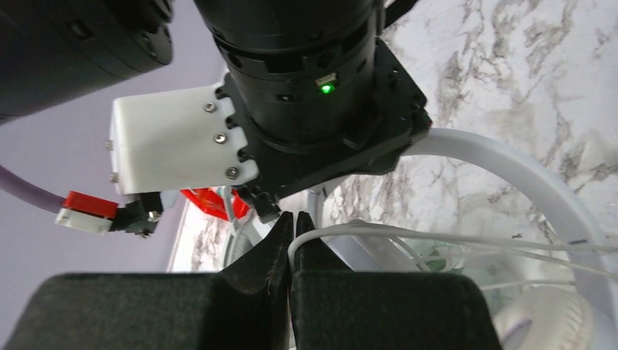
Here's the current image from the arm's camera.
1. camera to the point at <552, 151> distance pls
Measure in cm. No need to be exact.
34 cm
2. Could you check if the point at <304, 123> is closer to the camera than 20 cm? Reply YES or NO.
YES
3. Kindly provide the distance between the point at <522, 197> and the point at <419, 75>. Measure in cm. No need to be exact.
21 cm
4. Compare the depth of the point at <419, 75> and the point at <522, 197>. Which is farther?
the point at <419, 75>
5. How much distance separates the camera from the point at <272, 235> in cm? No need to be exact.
11 cm
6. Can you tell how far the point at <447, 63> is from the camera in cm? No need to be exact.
43 cm
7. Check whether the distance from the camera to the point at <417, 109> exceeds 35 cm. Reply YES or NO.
NO
